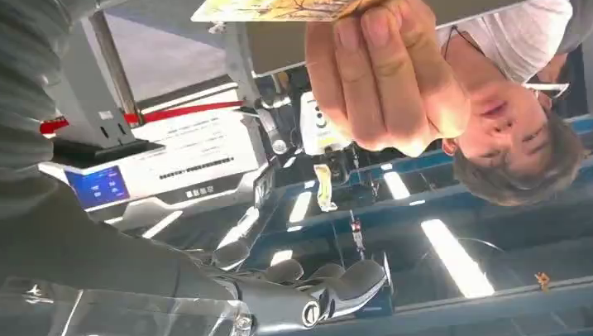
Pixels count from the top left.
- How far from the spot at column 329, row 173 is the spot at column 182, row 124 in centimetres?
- About 518 cm
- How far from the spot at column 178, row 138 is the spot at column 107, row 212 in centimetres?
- About 206 cm
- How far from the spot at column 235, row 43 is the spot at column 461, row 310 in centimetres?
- About 298 cm
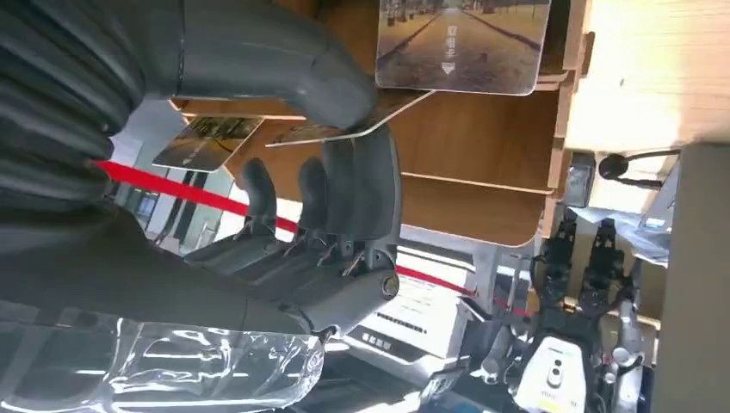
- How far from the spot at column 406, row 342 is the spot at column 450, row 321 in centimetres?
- About 86 cm
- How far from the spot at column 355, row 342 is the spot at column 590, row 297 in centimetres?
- About 559 cm
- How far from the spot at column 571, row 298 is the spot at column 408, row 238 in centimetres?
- About 453 cm
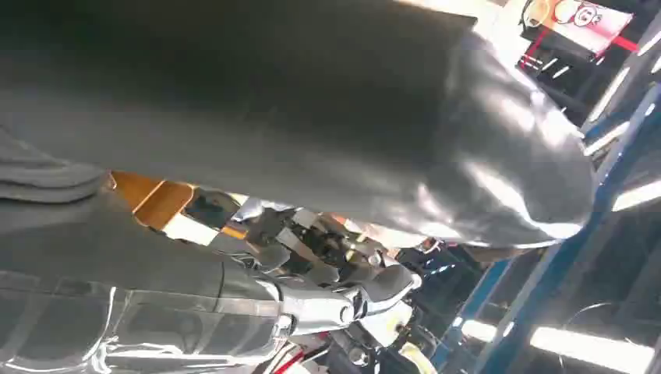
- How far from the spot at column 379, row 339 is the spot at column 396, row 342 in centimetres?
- About 10 cm
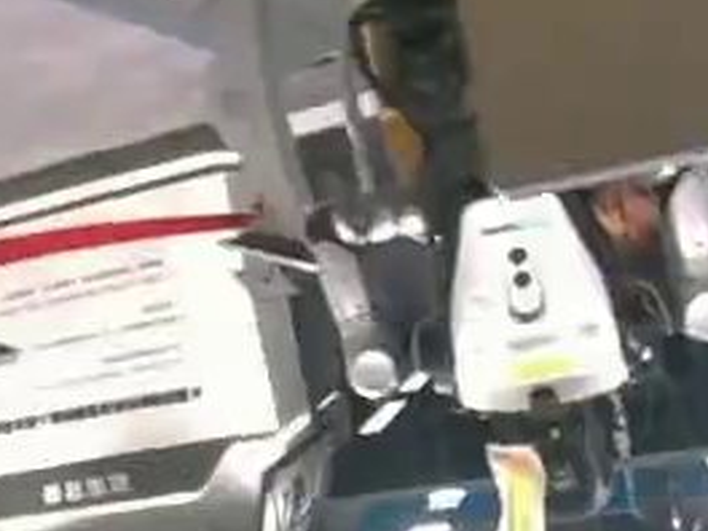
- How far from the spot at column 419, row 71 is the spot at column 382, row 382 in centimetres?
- About 55 cm
